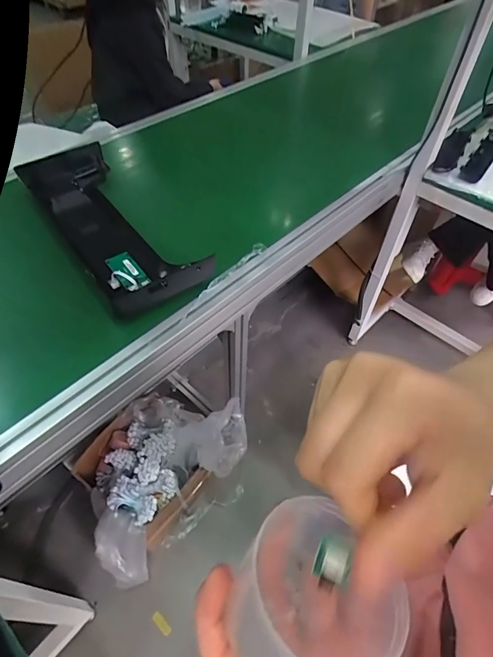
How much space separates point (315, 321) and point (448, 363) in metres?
0.558

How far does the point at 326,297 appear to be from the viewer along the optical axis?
165.9 cm

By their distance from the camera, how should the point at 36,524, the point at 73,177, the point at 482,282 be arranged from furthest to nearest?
the point at 482,282 > the point at 36,524 > the point at 73,177

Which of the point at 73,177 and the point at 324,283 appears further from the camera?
the point at 324,283

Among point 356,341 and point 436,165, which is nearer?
point 436,165

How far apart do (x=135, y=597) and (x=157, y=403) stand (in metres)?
0.520

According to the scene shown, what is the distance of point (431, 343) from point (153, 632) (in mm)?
1369

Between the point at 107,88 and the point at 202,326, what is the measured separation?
129.3cm

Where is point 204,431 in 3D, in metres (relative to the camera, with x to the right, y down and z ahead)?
(-0.106, 0.257, 0.982)

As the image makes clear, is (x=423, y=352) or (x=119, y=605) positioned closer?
(x=119, y=605)

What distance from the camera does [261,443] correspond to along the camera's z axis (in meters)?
1.367

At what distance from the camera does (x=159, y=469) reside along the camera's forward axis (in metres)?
1.070

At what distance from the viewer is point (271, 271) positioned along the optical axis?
32.81 inches

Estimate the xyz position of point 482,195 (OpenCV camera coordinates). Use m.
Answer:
(0.576, -0.326, 0.964)

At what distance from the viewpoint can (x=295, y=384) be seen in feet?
4.995

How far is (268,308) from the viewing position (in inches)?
67.71

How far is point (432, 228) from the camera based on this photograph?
1.357 metres

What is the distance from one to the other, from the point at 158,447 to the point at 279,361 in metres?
0.649

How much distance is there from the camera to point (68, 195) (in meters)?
0.915

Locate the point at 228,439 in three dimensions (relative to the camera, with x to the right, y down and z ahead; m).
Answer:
(-0.050, 0.306, 1.085)

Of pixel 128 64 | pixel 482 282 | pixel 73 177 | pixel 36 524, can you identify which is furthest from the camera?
pixel 482 282

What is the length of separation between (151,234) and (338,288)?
85.3cm

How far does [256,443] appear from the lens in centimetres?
136.2
